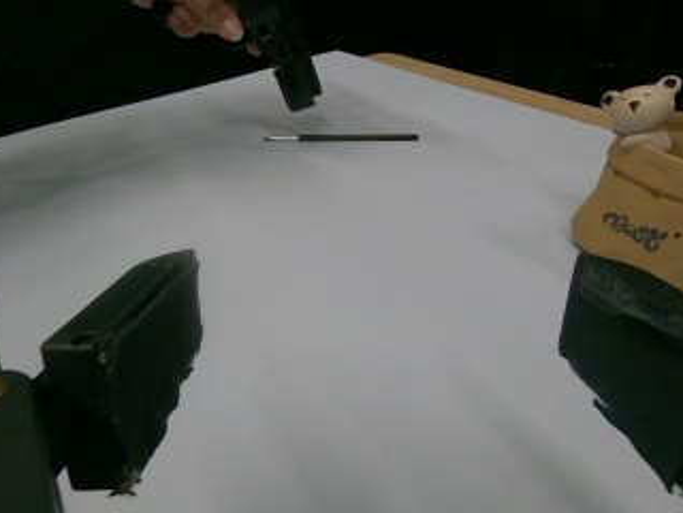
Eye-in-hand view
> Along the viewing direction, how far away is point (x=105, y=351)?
It's roughly 0.063 m from the lens.
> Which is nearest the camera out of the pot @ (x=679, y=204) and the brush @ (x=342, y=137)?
The pot is closest.
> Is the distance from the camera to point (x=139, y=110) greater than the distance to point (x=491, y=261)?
Yes
